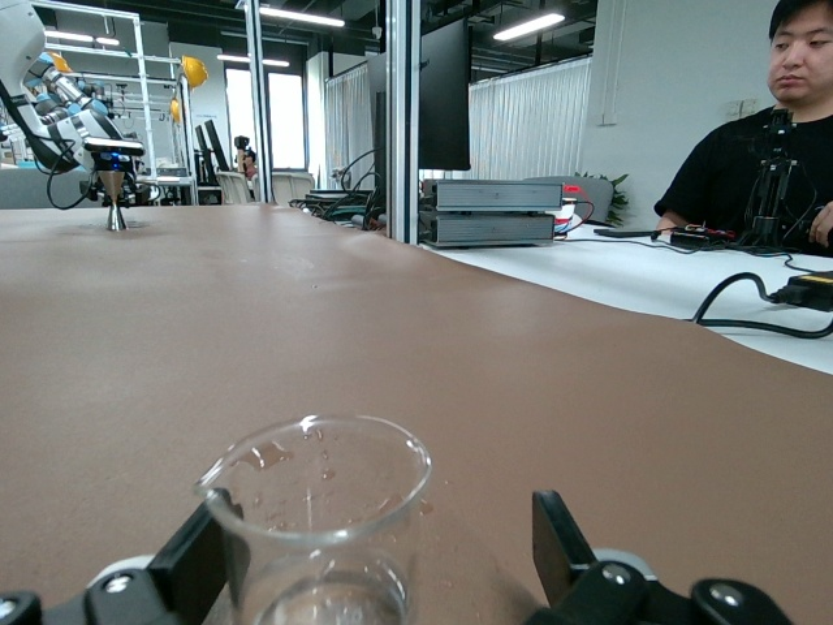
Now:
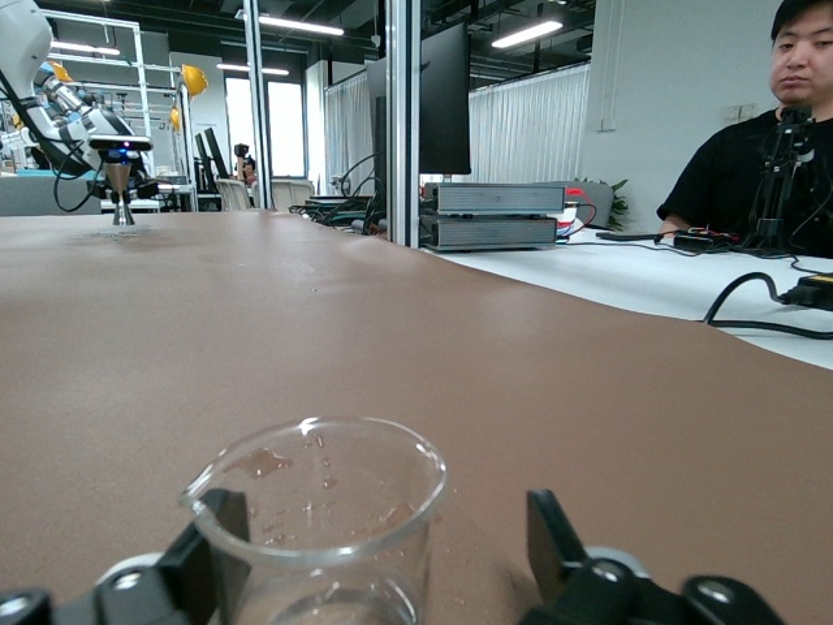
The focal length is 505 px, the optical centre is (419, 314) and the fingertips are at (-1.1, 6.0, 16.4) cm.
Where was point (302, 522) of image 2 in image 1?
[302, 511]
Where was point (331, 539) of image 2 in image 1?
[329, 525]
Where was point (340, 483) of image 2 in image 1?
[338, 475]
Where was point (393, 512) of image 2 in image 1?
[387, 502]
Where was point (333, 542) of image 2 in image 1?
[331, 527]
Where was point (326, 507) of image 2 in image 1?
[324, 497]
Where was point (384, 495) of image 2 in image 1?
[378, 486]
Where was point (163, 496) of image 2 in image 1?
[172, 486]
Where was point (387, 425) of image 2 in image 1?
[380, 422]
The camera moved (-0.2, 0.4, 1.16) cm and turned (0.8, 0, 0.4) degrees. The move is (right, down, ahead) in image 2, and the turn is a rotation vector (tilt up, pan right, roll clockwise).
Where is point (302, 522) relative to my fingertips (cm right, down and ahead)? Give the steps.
Same point in image 1: (302, 511)
Lens distortion: small
With the camera's turn undone = (302, 511) rotated by (-0.8, 0, -0.4) degrees = (303, 520)
Parallax in y = 520 - 522 = -2 px, too small to triangulate
Depth ≈ 15.9 cm
Right of the camera = (x - centre x) × depth / focal length = (302 - 419) × 15.9 / 505 = -3.7 cm
Down from the camera = (y - centre y) × depth / focal length = (522 - 314) × 15.9 / 505 = 6.5 cm
Offset = (right, down, depth) - fingertips = (-3.7, 6.5, 15.9) - (-1.1, 6.0, 16.4) = (-2.6, 0.5, -0.5) cm
Between the fingers? maybe
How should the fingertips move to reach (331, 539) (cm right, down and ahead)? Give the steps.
Same point in image 1: (329, 525)
Lens distortion: small
With the camera's turn undone = (329, 525) rotated by (-0.8, 0, -0.4) degrees = (330, 534)
Parallax in y = 534 - 539 = -5 px, too small to triangulate
Depth ≈ 15.9 cm
Right of the camera = (x - centre x) × depth / focal length = (331 - 419) × 15.9 / 505 = -2.8 cm
Down from the camera = (y - centre y) × depth / focal length = (539 - 314) × 15.9 / 505 = 7.1 cm
Offset = (right, down, depth) - fingertips = (-2.8, 7.1, 15.9) - (-1.1, 6.0, 16.4) = (-1.7, 1.1, -0.5) cm
Between the fingers? maybe
